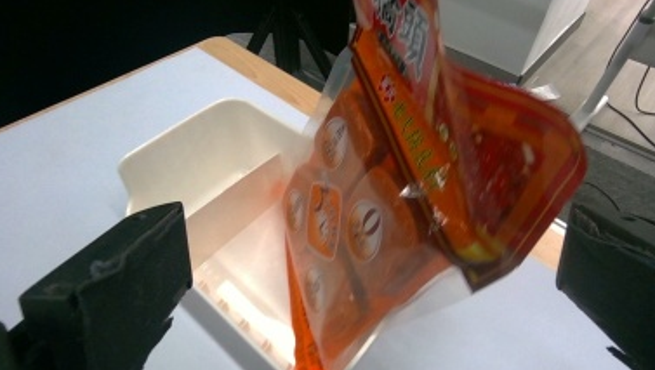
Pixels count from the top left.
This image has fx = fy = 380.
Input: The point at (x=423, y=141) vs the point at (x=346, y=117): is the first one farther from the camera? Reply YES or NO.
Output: NO.
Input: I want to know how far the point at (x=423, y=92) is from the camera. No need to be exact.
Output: Approx. 19 cm.
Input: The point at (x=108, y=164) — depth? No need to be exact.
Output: Approx. 43 cm.
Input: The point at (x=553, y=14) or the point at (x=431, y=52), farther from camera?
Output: The point at (x=553, y=14).
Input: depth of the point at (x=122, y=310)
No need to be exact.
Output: Approx. 6 cm.
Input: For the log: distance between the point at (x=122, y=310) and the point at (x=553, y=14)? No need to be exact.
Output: Approx. 179 cm.
